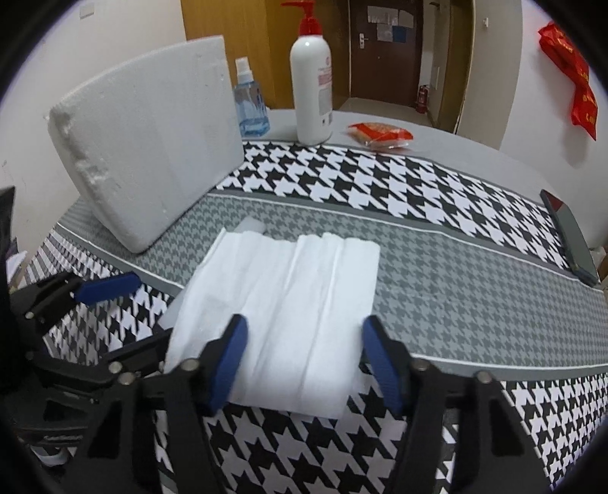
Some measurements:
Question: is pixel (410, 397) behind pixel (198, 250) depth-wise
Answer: No.

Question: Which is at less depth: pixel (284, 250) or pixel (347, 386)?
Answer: Pixel (347, 386).

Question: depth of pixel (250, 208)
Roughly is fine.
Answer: 204 millimetres.

